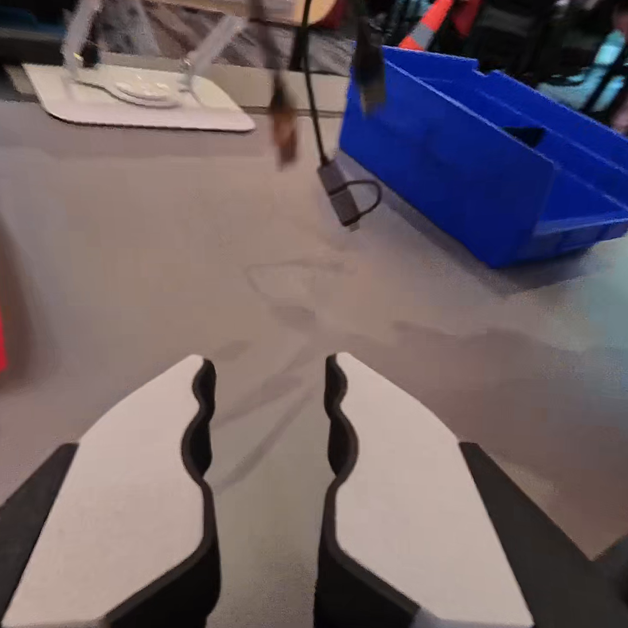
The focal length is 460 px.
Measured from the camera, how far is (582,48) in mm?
3558

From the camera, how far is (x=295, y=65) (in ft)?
9.598

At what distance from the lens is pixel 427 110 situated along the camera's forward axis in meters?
0.496

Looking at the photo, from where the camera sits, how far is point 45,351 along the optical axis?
0.244m

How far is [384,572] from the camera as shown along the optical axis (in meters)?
0.063

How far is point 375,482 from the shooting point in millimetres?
80

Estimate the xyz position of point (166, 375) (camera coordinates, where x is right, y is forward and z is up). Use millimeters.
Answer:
(-37, 110, -16)

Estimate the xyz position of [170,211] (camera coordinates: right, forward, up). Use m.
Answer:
(-0.123, 0.396, 0.078)

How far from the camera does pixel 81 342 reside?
10.10 inches

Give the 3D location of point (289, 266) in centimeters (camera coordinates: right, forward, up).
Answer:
(-2.3, 38.2, 3.1)

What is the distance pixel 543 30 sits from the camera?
10.278 feet

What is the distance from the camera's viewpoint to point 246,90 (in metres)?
0.689
